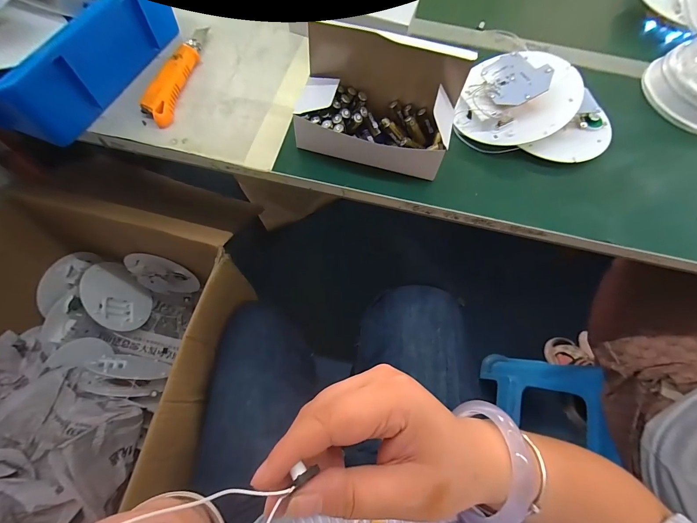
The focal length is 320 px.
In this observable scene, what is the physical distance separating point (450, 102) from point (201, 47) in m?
0.34

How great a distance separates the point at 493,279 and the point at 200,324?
3.032ft

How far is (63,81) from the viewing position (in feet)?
1.06

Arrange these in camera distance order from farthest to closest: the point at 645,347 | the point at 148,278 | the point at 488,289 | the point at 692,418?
the point at 488,289
the point at 148,278
the point at 645,347
the point at 692,418

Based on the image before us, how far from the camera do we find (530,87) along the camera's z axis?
14.47 inches

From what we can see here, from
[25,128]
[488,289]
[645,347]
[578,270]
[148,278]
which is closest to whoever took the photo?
[25,128]

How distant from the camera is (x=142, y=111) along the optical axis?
0.39 metres

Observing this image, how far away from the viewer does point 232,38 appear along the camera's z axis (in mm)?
442

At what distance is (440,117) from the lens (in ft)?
1.07

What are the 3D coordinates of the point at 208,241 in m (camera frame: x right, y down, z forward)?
(-0.211, -0.030, 0.476)

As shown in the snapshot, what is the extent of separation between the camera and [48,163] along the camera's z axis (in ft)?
3.15

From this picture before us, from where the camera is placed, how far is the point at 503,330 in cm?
103.6

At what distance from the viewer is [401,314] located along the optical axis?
19.11 inches

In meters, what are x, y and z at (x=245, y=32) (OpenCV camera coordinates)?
(-0.146, -0.326, 0.449)

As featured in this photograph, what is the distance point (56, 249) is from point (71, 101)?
440mm

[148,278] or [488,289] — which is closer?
[148,278]

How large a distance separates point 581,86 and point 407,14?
23.3 cm

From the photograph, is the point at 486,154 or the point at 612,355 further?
the point at 612,355

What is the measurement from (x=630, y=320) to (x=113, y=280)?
995 millimetres

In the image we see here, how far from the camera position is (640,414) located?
48.1 centimetres

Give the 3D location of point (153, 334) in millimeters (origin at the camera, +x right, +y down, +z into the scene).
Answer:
(-449, 168, 725)

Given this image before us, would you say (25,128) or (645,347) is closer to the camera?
(25,128)

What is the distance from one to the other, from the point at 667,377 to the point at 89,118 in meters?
0.84
